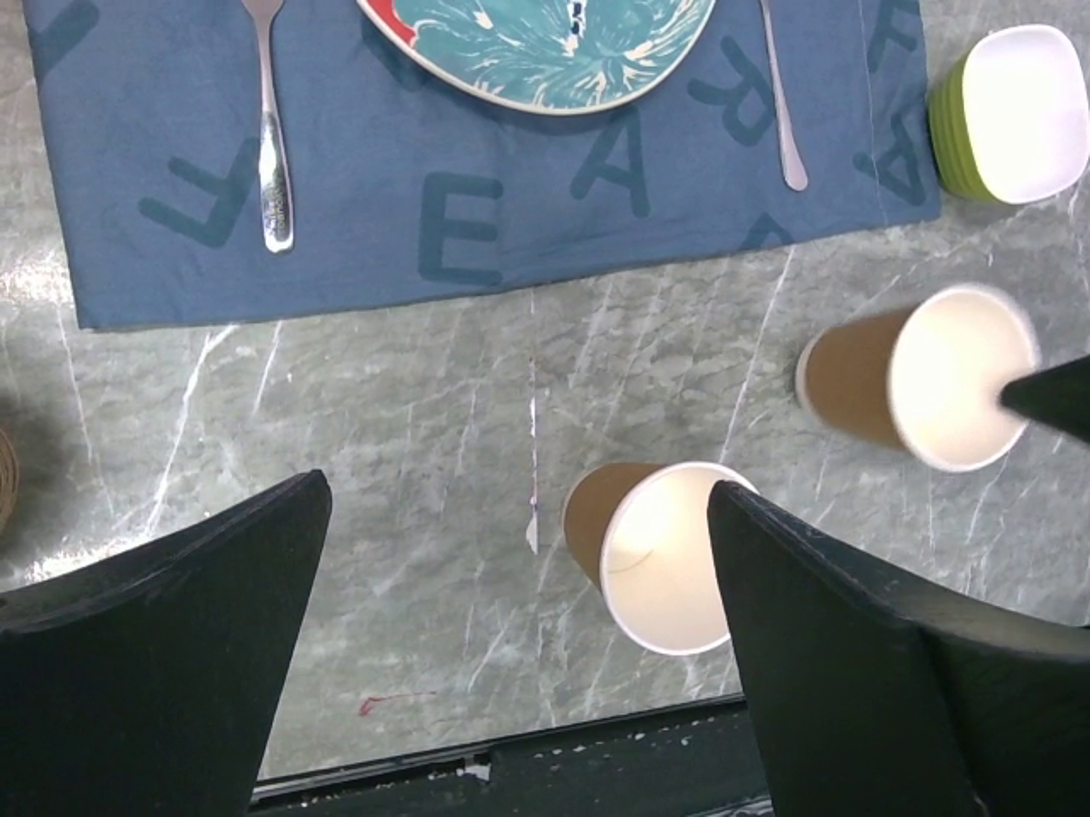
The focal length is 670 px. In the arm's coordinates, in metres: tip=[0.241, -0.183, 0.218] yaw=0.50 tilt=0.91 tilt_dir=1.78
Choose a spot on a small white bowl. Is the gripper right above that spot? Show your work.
Small white bowl: at (1014, 111)
Where the gripper would land: (394, 437)
Gap right in the picture: about 0.368 m
Gap up in the picture: about 0.200 m
Picture right, in the arm's axes = (cos(yaw), sin(yaw)) = (cos(0.50), sin(0.50)) = (0.878, 0.479)
Picture up, in the arm's axes = (-sin(yaw), cos(yaw)) = (-0.479, 0.878)
Move = gap right * picture right + gap up * picture up = 0.368 * (0.878, 0.479) + 0.200 * (-0.479, 0.878) = (0.227, 0.352) m
New position = tip + move = (0.241, -0.183) + (0.227, 0.352) = (0.468, 0.169) m
Distance to move = sqrt(0.227^2 + 0.352^2) = 0.419 m
Lined up (within 0.02 m)? 0.419 >= 0.02, so no
